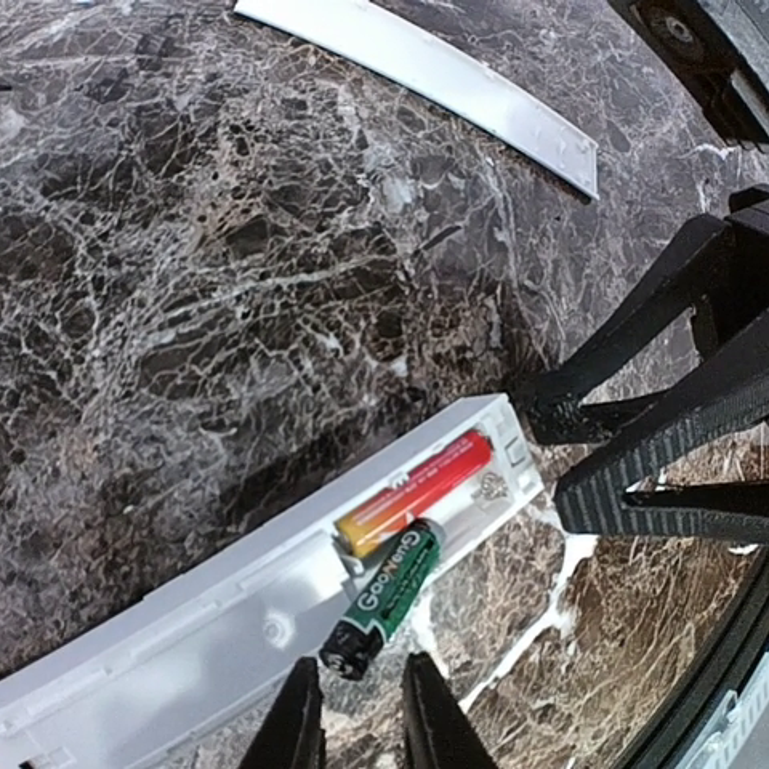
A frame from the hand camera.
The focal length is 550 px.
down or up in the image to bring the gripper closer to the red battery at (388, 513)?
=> Up.
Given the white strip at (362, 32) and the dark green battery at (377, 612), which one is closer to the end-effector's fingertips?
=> The dark green battery.
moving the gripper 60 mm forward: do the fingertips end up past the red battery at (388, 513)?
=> Yes.
